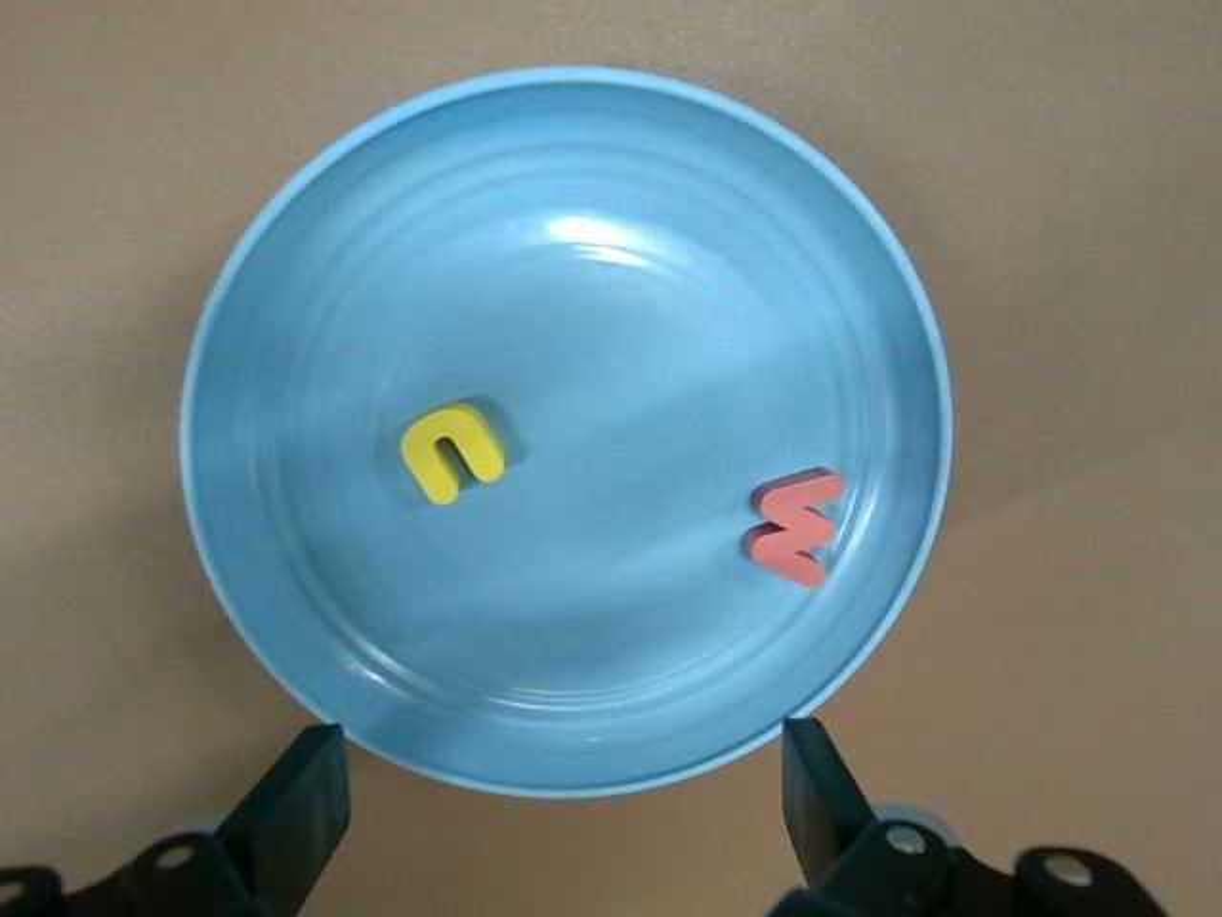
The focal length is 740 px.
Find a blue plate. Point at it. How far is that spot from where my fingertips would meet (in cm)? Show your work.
Where the fingertips would meet: at (566, 730), depth ≈ 16.4 cm
Blue plate: at (608, 258), depth ≈ 19.4 cm
Forward = object depth - fingertip depth = 19.4 - 16.4 = 3.0 cm
Right of the fingertips ≈ 0.9 cm
Down from the fingertips ≈ -11.3 cm
Straight-line distance = √(forward² + right² + down²) = √(3.0² + 0.9² + (-11.3)²) = 11.7 cm
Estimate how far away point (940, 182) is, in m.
0.20
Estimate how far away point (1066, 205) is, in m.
0.20
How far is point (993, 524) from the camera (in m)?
0.24
